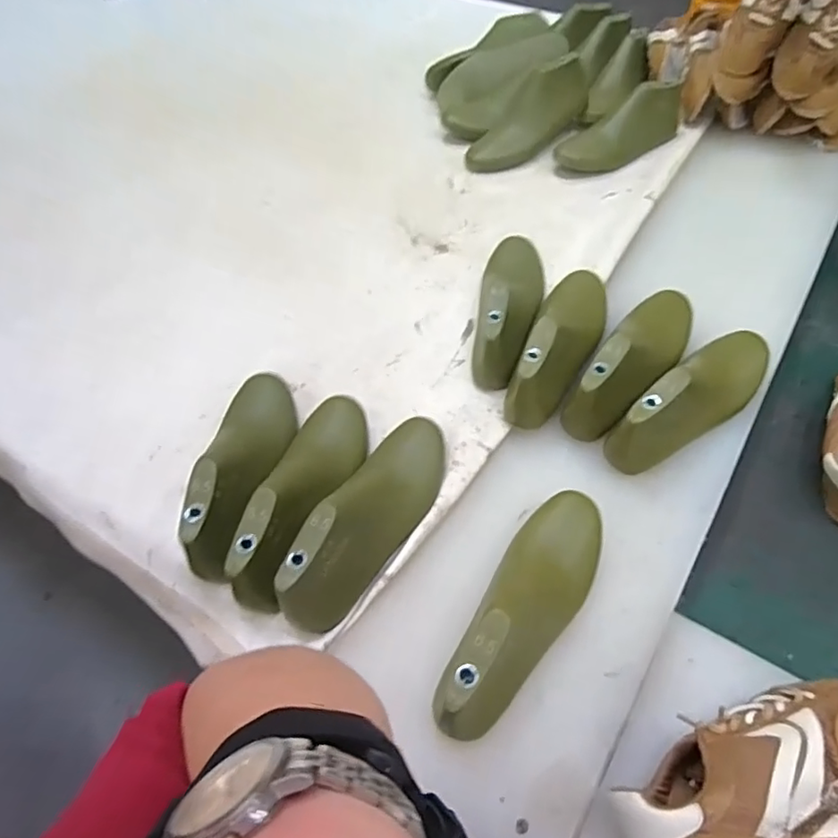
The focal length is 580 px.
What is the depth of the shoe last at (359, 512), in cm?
53.4
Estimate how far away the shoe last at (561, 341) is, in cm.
65.1
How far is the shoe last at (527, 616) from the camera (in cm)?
48.3
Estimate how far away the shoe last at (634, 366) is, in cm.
63.3
